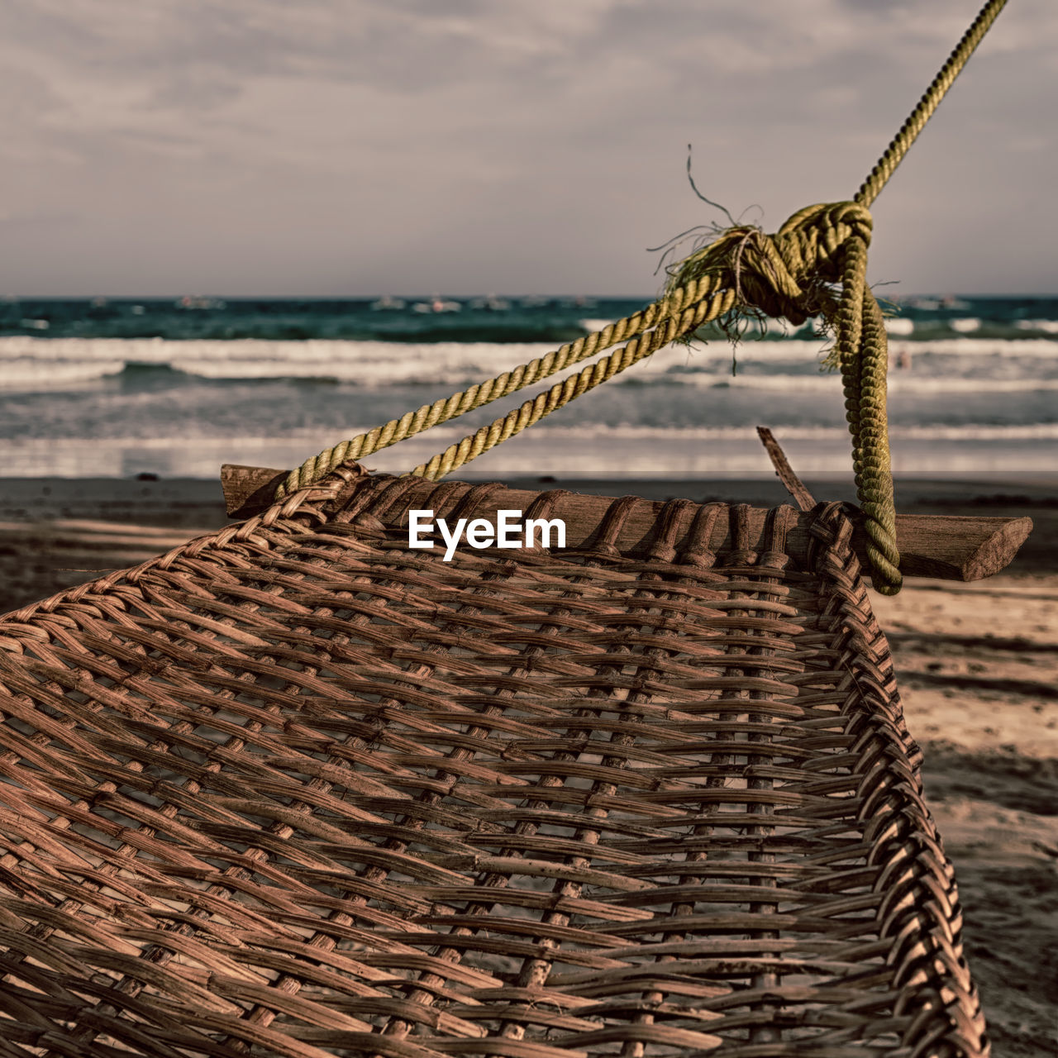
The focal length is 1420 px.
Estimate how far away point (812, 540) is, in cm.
112.0
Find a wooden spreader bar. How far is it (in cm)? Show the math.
Position in the image: (640, 527)
Edges: (221, 483), (1015, 552)
Apparent span = √((1015 − 221)² + (552 − 483)²) = 797 px
Physical span ≈ 63.7 cm
Distance = focal length × physical span / apparent span = 1420 × 63.7 / 797 = 113.5 cm
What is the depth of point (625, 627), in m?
1.08
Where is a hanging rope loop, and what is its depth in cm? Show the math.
Position in the image: (852, 316)
Edges: (779, 231), (899, 586)
Apparent span = √((899 − 779)² + (586 − 231)²) = 375 px
Physical span ≈ 32.0 cm
Distance = focal length × physical span / apparent span = 1420 × 32.0 / 375 = 121.2 cm
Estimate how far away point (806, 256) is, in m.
1.22
